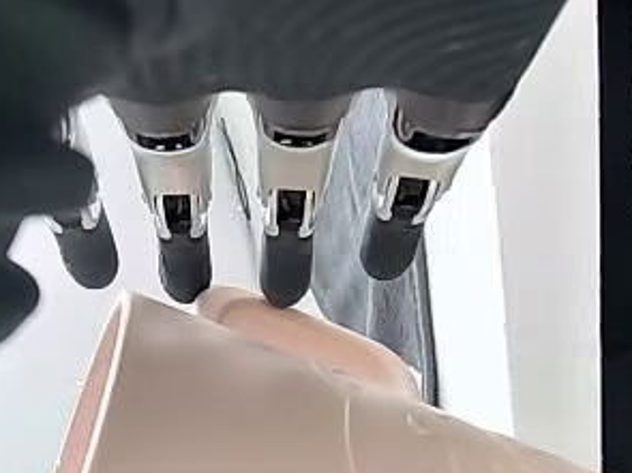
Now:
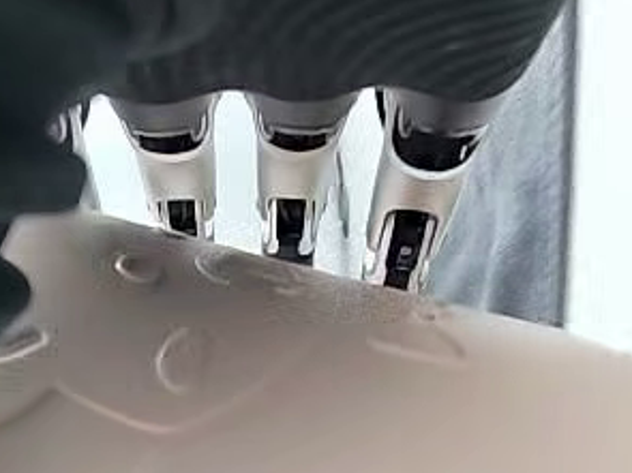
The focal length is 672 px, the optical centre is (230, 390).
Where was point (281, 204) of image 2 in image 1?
on the gripper
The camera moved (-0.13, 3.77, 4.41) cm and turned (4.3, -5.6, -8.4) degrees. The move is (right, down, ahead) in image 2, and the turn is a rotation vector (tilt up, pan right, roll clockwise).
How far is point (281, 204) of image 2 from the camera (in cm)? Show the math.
Same point in image 1: it moves with the camera, so can't triangulate
Depth: about 14.4 cm
